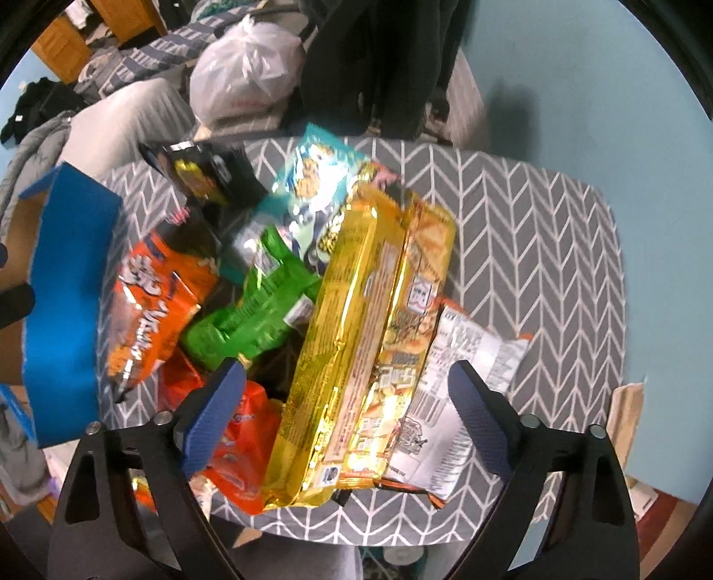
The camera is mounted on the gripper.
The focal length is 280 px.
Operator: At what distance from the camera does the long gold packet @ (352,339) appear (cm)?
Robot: approx. 14 cm
